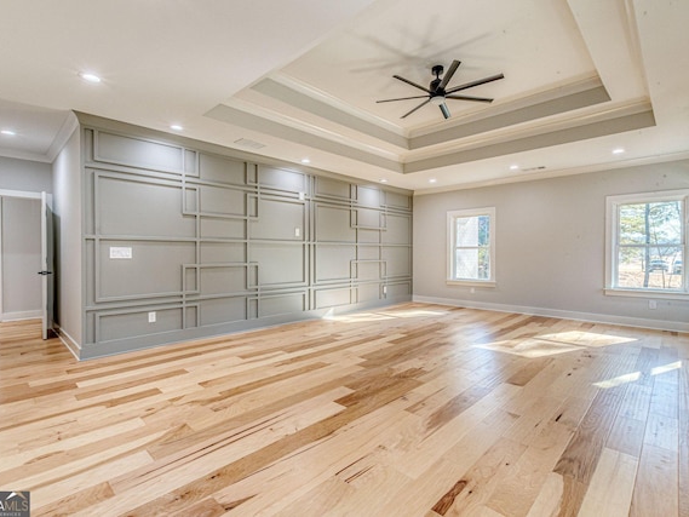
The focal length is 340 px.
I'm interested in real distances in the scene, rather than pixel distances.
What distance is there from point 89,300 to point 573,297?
7068 mm

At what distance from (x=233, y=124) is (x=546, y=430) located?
13.3 feet

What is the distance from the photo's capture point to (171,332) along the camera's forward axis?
4.23 meters

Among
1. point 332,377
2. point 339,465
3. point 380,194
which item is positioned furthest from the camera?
point 380,194

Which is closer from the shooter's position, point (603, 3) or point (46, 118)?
point (603, 3)

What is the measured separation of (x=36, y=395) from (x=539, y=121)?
5902 mm

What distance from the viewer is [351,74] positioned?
12.0 ft

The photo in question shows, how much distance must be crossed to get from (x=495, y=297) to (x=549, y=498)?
5.59 m

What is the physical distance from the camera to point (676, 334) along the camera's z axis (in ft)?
15.7

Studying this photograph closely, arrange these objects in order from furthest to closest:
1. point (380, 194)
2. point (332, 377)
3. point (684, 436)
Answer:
point (380, 194), point (332, 377), point (684, 436)

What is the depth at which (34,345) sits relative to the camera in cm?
417

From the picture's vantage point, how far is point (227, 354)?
3823 millimetres

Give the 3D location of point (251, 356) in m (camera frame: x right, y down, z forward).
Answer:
(-1.03, 1.07, 3.73)

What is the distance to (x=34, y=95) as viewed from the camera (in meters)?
3.12

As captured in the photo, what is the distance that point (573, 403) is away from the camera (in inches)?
103

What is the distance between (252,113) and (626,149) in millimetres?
5026

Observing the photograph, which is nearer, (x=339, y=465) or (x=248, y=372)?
(x=339, y=465)

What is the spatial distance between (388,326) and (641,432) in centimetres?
332

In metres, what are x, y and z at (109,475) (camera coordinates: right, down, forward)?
(-1.20, 1.10, 1.72)

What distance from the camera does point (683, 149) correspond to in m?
4.77

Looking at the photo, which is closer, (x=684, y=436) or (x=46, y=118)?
(x=684, y=436)

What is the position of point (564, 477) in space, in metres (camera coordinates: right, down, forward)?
(1.11, 1.11, 1.74)

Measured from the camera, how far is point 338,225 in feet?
20.9
